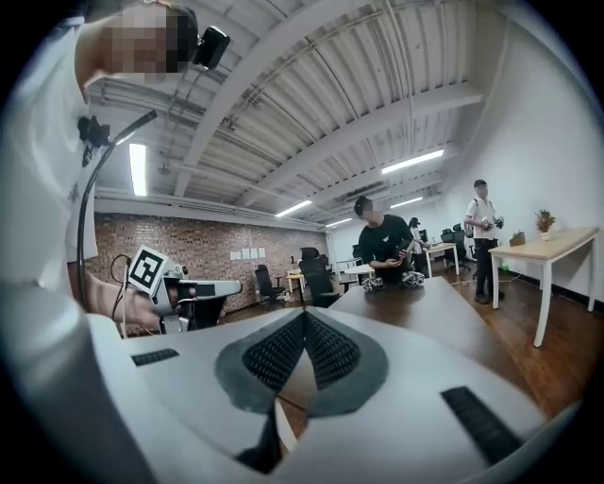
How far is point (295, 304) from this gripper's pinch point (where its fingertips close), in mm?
3772

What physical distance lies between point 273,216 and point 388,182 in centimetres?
387.9

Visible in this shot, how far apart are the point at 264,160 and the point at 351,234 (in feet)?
14.309

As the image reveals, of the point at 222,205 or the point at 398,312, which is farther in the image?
the point at 222,205

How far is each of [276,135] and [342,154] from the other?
1385 mm

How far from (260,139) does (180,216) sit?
247.5 centimetres

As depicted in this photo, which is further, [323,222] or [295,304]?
[323,222]

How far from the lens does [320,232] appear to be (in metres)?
6.095

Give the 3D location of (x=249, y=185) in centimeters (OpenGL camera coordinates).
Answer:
(-100.7, 99.2, -251.6)

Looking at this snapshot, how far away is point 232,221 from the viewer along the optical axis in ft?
12.239

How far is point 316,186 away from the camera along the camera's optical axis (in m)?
3.838

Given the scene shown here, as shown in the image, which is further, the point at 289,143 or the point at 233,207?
the point at 233,207

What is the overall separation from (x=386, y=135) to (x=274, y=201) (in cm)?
338.3

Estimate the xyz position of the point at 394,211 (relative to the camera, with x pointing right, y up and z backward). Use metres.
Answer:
(3.502, 1.038, -4.904)

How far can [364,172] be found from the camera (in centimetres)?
330.2

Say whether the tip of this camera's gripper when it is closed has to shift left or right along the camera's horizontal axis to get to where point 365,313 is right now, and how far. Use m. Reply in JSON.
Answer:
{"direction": "right", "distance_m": 0.354}

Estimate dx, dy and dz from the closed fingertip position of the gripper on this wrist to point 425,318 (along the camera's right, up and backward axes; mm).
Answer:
(549, -301, -362)

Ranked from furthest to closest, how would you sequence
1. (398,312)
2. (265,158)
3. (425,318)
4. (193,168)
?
1. (265,158)
2. (193,168)
3. (398,312)
4. (425,318)

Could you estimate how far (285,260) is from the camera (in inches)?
201.04

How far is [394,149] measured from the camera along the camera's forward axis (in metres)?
2.466

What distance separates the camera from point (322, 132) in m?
2.024

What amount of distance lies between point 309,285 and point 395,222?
1.122m

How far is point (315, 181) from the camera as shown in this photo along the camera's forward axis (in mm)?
3542

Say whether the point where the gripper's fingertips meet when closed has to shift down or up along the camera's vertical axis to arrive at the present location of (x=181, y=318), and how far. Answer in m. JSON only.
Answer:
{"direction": "down", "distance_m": 0.067}

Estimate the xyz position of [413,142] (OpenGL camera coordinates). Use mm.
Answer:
(2270, 1965, -2152)

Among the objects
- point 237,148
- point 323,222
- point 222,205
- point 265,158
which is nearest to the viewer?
point 237,148

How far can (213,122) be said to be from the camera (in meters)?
1.155
